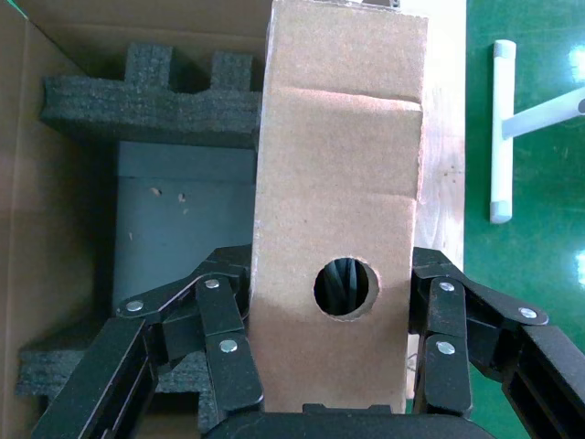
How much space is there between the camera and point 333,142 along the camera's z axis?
4.78 inches

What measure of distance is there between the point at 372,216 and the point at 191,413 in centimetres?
37.6

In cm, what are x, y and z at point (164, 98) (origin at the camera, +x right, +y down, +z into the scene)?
(-12.1, -11.4, 38.0)

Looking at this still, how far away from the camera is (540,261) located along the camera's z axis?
1.260 m

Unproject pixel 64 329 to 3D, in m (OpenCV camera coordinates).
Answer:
(-0.236, 0.114, 0.417)

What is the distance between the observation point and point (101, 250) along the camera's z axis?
0.481 metres

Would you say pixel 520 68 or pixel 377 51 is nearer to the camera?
pixel 377 51

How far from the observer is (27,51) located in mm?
357

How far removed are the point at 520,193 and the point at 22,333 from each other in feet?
4.308

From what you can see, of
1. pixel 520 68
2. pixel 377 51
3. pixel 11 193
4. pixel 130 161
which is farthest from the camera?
pixel 520 68

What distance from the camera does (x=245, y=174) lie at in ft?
1.549

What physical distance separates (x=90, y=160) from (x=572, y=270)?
143.0 cm

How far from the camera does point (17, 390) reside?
352 millimetres

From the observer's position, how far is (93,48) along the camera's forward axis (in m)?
0.401

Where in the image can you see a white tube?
(497, 124)

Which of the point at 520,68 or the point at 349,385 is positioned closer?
the point at 349,385

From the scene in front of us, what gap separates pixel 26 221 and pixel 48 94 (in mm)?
117

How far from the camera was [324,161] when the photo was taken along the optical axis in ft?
0.399

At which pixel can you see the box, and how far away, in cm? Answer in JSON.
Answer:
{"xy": [340, 175], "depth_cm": 12.2}
